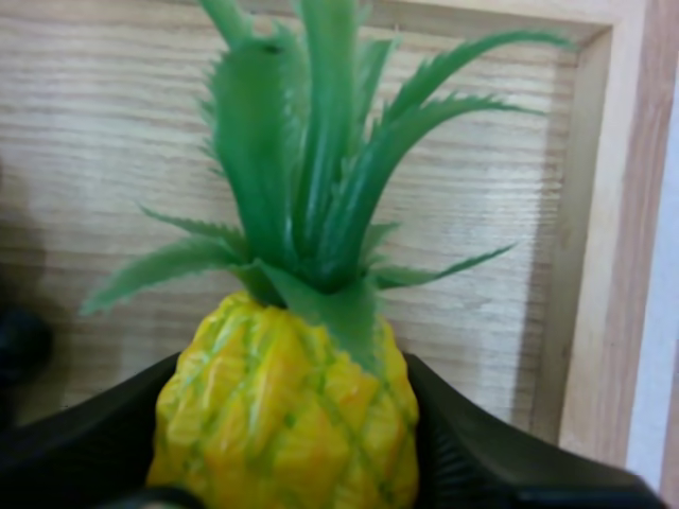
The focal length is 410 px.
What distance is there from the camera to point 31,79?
117mm

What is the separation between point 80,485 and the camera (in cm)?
6.9

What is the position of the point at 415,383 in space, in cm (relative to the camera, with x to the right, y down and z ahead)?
(1.7, 2.9, 9.6)

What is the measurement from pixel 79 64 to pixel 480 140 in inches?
4.64

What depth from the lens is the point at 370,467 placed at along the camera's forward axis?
0.073 meters

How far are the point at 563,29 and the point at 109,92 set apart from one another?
0.416 feet

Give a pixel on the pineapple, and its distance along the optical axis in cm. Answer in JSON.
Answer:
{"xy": [288, 425], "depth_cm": 7.0}

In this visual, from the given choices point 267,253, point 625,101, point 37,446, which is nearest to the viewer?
point 37,446

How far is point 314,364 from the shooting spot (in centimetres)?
7.7

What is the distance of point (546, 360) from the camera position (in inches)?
4.71

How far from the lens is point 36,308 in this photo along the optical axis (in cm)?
12.1

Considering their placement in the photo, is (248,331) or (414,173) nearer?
(248,331)

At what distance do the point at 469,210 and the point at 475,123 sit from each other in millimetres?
25

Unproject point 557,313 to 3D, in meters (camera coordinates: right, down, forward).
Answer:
(0.062, 0.016, 0.117)

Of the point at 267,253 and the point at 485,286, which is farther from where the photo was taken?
the point at 485,286

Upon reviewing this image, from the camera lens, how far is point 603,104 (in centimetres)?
10.6

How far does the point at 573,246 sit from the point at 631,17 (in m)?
0.059

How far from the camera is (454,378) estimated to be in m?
0.125
